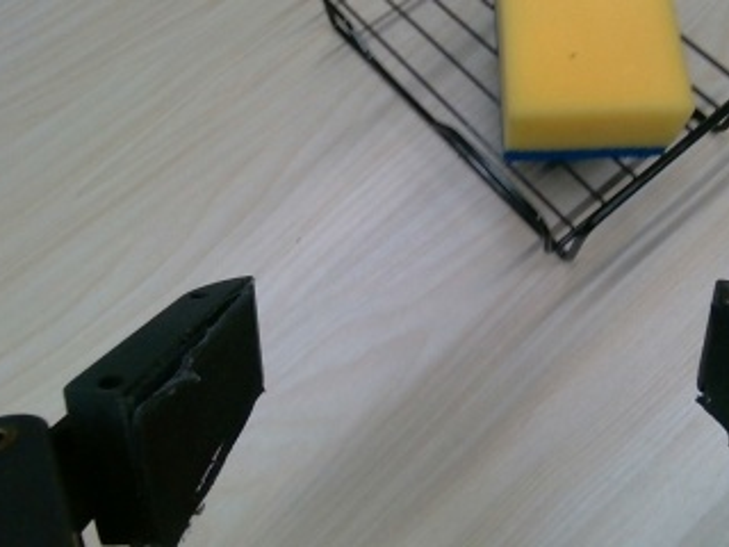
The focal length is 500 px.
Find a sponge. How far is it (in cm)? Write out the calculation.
Location: (598, 101)
Edges: (501, 81), (686, 74)
Size in the image = sqrt((686 - 501)^2 + (81 - 74)^2) = 185 px
Actual size ≈ 7.0 cm
Distance = focal length * actual size / size in the image = 500 * 7.0 / 185 = 18.9 cm
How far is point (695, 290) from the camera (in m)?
0.23
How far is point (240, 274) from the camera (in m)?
0.25
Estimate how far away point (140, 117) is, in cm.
28.5
